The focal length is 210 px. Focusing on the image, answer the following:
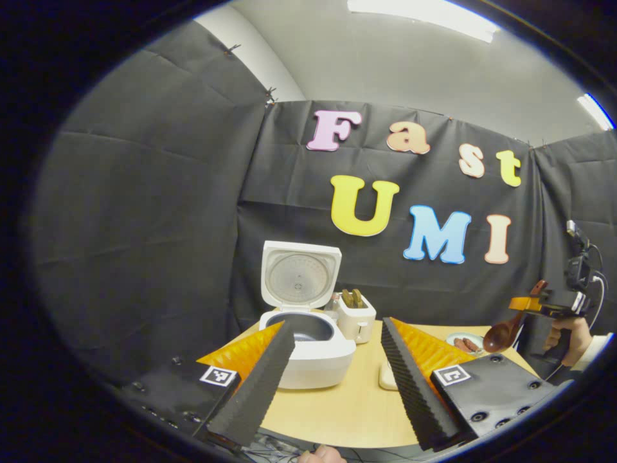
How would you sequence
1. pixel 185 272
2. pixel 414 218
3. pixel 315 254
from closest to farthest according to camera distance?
pixel 315 254 < pixel 185 272 < pixel 414 218

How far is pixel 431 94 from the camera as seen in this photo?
1.800 meters

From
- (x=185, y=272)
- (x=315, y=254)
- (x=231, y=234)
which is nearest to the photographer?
(x=315, y=254)

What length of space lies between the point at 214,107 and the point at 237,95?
0.711ft

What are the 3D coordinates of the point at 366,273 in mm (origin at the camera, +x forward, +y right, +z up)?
(1028, 299, -254)

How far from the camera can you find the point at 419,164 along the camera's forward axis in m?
0.947

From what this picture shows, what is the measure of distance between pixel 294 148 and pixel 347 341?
3.696 ft

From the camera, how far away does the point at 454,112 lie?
6.324 ft

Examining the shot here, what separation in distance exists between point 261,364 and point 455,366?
9.6 centimetres

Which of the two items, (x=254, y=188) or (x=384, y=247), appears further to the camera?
(x=254, y=188)

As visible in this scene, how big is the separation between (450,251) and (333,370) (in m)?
0.909

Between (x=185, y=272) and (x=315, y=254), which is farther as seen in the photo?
(x=185, y=272)

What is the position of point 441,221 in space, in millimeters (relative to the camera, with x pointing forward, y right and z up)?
(918, 700, 64)

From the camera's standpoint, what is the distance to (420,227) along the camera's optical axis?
3.129 ft

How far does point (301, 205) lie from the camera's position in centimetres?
110.0

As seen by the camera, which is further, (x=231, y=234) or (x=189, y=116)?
(x=231, y=234)

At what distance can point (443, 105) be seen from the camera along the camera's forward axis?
1.903 metres

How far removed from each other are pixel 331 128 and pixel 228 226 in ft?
2.889

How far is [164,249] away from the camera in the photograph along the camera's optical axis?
722 mm

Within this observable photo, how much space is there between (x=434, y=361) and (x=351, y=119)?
1308 mm

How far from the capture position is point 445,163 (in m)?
0.901

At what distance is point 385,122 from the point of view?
3.285 feet

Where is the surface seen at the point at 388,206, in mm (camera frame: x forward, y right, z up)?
(987, 408, 151)
